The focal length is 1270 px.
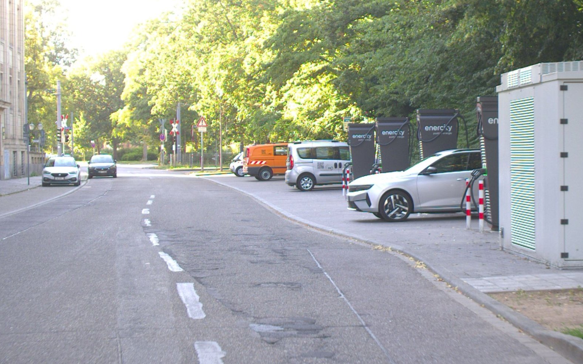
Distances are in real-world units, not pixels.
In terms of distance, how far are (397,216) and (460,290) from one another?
1243 centimetres

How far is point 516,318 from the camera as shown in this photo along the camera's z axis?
11.2m

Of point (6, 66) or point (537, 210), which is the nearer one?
point (537, 210)

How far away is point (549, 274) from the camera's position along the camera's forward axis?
1463cm

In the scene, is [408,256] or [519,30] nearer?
[408,256]

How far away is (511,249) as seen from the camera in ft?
59.6

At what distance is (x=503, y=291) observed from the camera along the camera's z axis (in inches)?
515

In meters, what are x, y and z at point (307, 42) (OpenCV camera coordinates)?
(0.75, -6.49, 59.28)

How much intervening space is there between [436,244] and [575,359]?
10.5 meters

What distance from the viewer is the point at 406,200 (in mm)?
26018

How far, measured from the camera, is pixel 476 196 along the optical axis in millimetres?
26135

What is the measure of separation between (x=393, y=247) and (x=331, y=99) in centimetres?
4663

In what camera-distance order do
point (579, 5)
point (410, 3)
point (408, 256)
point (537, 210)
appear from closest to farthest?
point (537, 210) < point (408, 256) < point (579, 5) < point (410, 3)

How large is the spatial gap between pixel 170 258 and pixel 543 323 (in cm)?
772

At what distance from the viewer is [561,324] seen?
427 inches

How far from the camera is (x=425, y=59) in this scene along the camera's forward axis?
43318 mm

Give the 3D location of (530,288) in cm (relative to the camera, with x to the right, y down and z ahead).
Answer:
(253, 111, 1344)

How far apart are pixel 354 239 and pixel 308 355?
12.6 meters

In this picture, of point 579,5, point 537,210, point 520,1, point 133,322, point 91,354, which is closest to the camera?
point 91,354

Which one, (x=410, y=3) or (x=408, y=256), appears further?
(x=410, y=3)

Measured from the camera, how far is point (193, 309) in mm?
12107

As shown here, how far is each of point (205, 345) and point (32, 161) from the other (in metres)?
67.8

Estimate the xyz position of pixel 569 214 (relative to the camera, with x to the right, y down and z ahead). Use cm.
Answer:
(328, 38, 1503)
